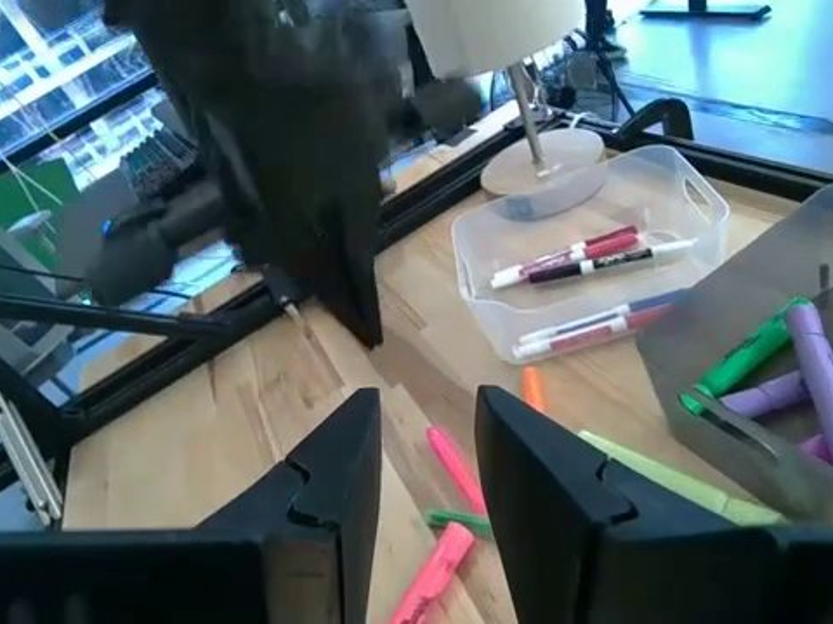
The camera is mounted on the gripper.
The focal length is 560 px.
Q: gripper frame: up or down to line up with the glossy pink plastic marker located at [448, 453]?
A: To aim directly at the glossy pink plastic marker located at [448, 453], the end effector must shift, in its own frame, down.
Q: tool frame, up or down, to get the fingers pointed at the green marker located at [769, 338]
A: To aim directly at the green marker located at [769, 338], the end effector must shift, in its own frame, down.
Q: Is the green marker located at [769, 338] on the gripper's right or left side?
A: Right, judging by the image.
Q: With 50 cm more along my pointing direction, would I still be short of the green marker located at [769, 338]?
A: No
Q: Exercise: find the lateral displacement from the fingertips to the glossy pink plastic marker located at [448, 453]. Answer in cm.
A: Looks like 4.0 cm right.
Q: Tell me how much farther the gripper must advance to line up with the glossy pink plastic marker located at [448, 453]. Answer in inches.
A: The glossy pink plastic marker located at [448, 453]: 10.4 in.
